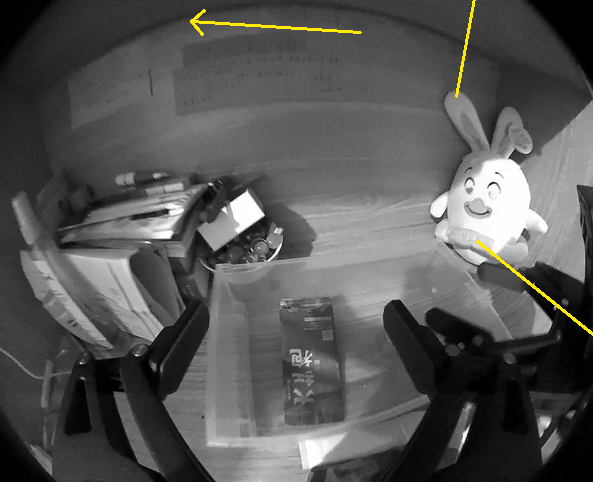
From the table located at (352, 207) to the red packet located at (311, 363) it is 9.4in.
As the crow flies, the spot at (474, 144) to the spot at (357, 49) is 9.4in.
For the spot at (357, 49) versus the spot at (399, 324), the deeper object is the spot at (357, 49).
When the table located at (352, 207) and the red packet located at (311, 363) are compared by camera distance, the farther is the table.
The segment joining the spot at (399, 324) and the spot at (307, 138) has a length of 9.8in.
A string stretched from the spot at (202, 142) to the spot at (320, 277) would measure 8.5in.
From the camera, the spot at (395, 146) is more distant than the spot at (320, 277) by 2.1in.
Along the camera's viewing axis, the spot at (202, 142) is 9.8in out.
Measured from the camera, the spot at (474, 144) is 10.3in away.
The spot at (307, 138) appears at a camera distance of 10.7in.
